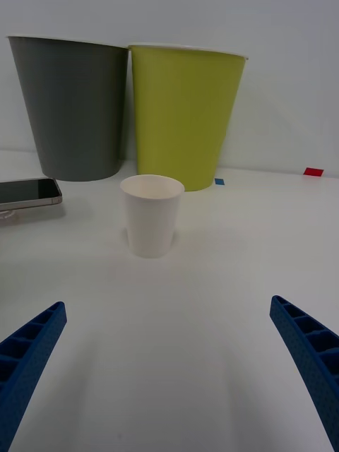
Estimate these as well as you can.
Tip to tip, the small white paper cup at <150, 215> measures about 10.1 cm.
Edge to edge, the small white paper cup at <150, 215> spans 5.7 cm.
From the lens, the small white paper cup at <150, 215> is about 29.1 cm away.
